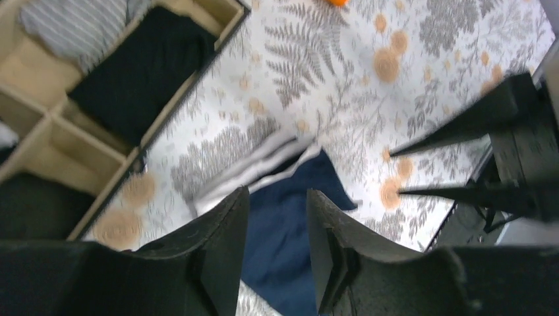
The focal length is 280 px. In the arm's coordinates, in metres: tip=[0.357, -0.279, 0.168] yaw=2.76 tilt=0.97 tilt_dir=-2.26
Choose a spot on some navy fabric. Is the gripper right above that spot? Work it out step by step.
Navy fabric: at (276, 274)
Where the gripper would land: (217, 182)
Gap right in the picture ~ 0.065 m
Gap up in the picture ~ -0.103 m
Picture right, in the arm's axes = (cos(yaw), sin(yaw)) = (cos(2.76), sin(2.76)) = (-0.928, 0.372)
Picture up, in the arm's axes = (-sin(yaw), cos(yaw)) = (-0.372, -0.928)
Move = gap right * picture right + gap up * picture up = 0.065 * (-0.928, 0.372) + (-0.103) * (-0.372, -0.928) = (-0.022, 0.120) m
Target = tip + move = (0.357, -0.279) + (-0.022, 0.120) = (0.335, -0.159) m
Length of the move = sqrt((-0.022)**2 + 0.120**2) = 0.122 m
Lined up (within 0.02 m)? 0.122 >= 0.02, so no
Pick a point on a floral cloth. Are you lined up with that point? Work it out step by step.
Floral cloth: at (356, 74)
Where the gripper would land: (217, 182)
Gap right in the picture ~ 0.171 m
Gap up in the picture ~ 0.134 m
Picture right, in the arm's axes = (cos(yaw), sin(yaw)) = (cos(2.76), sin(2.76)) = (-0.928, 0.372)
Picture up, in the arm's axes = (-sin(yaw), cos(yaw)) = (-0.372, -0.928)
Move = gap right * picture right + gap up * picture up = 0.171 * (-0.928, 0.372) + 0.134 * (-0.372, -0.928) = (-0.209, -0.061) m
Target = tip + move = (0.357, -0.279) + (-0.209, -0.061) = (0.148, -0.340) m
Length of the move = sqrt((-0.209)**2 + (-0.061)**2) = 0.218 m
Lined up (within 0.02 m)? 0.218 >= 0.02, so no
